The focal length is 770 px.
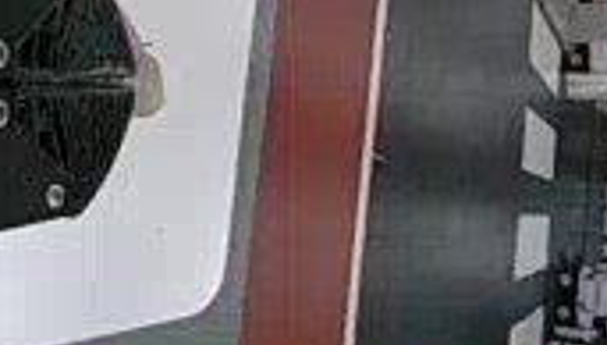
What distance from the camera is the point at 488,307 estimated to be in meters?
5.577

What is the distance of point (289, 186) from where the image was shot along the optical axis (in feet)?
8.431

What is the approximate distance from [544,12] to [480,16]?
254.6cm

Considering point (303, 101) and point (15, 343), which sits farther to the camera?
point (303, 101)

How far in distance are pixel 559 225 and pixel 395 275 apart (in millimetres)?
5672

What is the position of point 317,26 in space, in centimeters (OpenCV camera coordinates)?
(5.3, -51.0, 267.1)

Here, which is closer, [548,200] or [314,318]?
[314,318]

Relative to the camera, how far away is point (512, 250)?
6318mm

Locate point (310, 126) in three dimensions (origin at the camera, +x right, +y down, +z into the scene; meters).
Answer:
(0.031, -0.163, 2.682)

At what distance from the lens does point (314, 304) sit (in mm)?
2830

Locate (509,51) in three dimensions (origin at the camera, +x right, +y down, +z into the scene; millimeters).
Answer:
(1569, -914, 5678)

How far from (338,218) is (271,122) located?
26.81 inches

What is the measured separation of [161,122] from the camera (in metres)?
0.549

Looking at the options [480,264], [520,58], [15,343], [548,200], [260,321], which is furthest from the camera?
[548,200]

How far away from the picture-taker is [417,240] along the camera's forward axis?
3933 mm

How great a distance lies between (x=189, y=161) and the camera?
22.91 inches

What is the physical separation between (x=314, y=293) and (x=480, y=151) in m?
2.572

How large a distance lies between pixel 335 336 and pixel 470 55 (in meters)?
2.265

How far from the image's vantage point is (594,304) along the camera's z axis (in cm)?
886.9

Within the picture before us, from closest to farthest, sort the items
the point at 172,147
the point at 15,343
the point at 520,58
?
1. the point at 15,343
2. the point at 172,147
3. the point at 520,58

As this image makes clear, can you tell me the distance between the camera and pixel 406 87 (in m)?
3.603

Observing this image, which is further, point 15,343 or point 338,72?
point 338,72

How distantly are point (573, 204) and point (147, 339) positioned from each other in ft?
28.609
